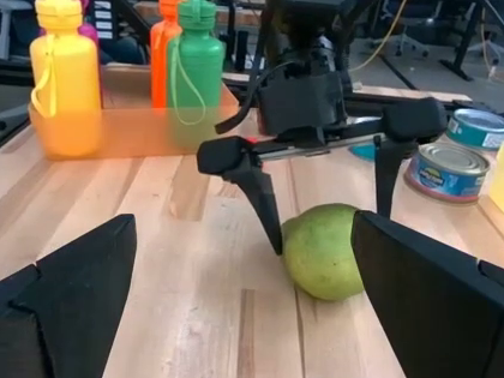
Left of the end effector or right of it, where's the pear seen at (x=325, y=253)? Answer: right
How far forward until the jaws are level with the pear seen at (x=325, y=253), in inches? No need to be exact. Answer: approx. 6 in
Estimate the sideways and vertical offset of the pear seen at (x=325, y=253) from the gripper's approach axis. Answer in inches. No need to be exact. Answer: right: 3 in; down: 4 in
